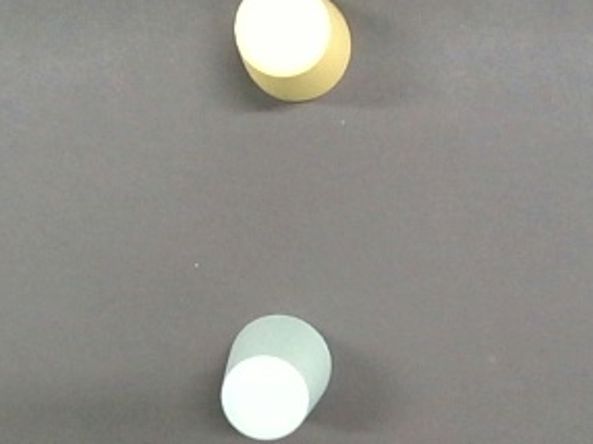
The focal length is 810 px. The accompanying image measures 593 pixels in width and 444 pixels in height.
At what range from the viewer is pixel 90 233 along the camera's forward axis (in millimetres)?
598

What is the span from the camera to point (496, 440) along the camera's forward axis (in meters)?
0.581

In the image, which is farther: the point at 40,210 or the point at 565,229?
the point at 40,210

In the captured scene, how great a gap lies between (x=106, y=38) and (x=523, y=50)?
0.291m

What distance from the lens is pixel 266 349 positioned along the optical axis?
52.2cm

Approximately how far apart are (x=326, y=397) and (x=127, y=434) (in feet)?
0.508

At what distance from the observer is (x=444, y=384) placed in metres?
0.581

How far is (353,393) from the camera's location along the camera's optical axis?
58.9 cm

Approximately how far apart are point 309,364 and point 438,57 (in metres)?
0.230

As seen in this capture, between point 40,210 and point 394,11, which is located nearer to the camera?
point 394,11

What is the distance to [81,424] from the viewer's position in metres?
0.612

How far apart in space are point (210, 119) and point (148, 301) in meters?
0.141

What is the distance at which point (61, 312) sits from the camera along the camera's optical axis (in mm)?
605

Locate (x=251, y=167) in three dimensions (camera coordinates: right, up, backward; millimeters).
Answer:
(-31, 38, -581)

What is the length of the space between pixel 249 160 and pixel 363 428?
0.215 metres

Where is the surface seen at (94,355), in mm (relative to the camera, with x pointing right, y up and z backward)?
(-151, -101, -606)

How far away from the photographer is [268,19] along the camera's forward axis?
1.578ft

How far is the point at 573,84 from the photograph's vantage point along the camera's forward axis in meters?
0.554

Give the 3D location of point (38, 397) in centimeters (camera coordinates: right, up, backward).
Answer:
(-19.5, -13.4, -61.3)

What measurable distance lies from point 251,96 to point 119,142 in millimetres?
101

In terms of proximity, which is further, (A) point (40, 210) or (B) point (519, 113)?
(A) point (40, 210)
